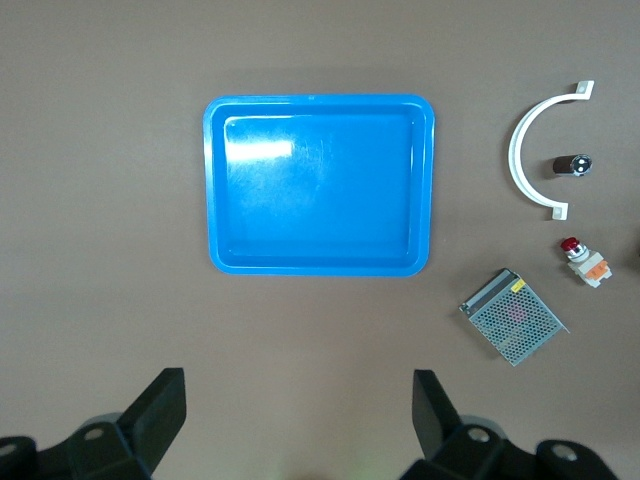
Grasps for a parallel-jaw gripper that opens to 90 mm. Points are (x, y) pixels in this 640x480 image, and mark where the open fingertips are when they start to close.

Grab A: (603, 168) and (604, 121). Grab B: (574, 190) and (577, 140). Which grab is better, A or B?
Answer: B

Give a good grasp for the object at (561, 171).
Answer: [[562, 189], [572, 141]]

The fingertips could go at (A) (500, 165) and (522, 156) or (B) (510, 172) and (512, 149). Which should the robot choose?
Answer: A

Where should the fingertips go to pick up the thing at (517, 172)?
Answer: [[500, 147], [522, 148]]

